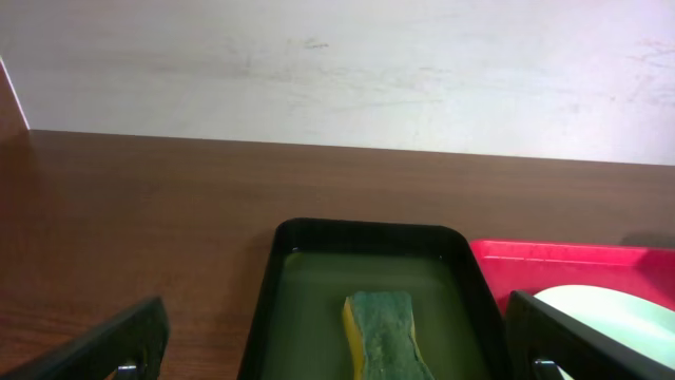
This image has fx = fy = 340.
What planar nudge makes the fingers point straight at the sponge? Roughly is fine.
3 cm to the right, then 13 cm down
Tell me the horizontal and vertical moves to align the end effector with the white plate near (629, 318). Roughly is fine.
26 cm to the right, then 16 cm down
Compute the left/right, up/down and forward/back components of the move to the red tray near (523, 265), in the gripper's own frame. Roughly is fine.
20 cm to the right, then 16 cm down, then 23 cm forward
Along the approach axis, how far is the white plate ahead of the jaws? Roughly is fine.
15 cm
